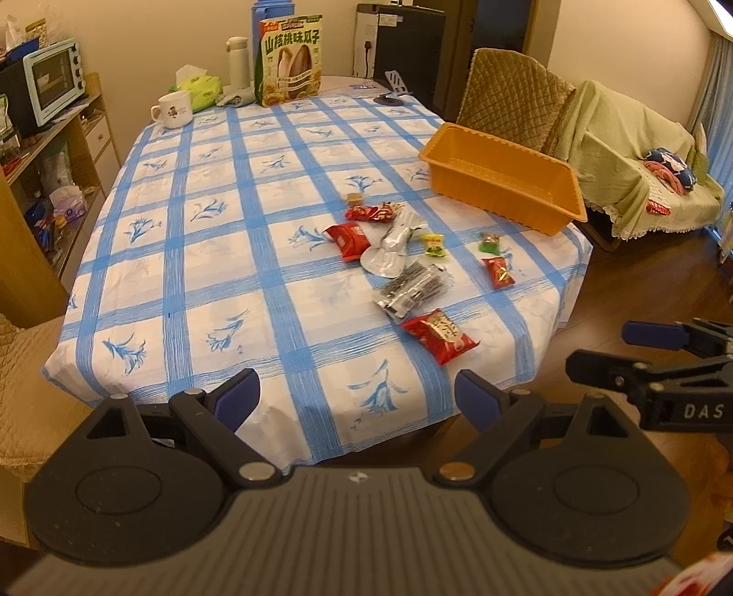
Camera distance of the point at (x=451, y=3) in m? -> About 2.148 meters.
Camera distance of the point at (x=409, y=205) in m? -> About 0.500 meters.
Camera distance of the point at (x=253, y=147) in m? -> About 0.617 meters.
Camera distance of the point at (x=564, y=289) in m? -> About 0.413 meters.
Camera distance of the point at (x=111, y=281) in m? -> About 0.363 meters.
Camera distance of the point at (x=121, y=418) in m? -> About 0.076 meters.
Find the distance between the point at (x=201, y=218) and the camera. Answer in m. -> Estimated at 0.454 meters.
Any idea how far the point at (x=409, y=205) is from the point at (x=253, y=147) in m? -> 0.346 meters
